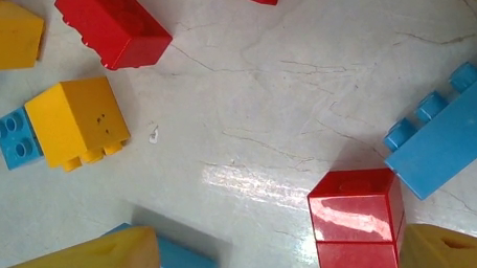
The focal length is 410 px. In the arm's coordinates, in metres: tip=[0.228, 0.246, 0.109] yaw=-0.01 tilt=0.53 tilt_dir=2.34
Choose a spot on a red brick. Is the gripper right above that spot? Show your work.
Red brick: pixel (357, 228)
Spot straight below the gripper: (361, 153)
Offset right in the image ≈ 0.004 m
Offset up in the image ≈ -0.022 m
Image right, in the arm's axes = (cos(yaw), sin(yaw)) = (cos(-0.01), sin(-0.01)) = (1.000, -0.010)
Image up, in the arm's axes = (-sin(yaw), cos(yaw)) = (0.010, 1.000)
Move = offset right * image right + offset up * image up = 0.004 * (1.000, -0.010) + (-0.022) * (0.010, 1.000) = (0.004, -0.022) m
New position = tip + move = (0.228, 0.246) + (0.004, -0.022) = (0.232, 0.224) m
Length of the move = sqrt(0.004^2 + (-0.022)^2) = 0.022 m
Lined up (within 0.02 m)? 0.022 >= 0.02, so no
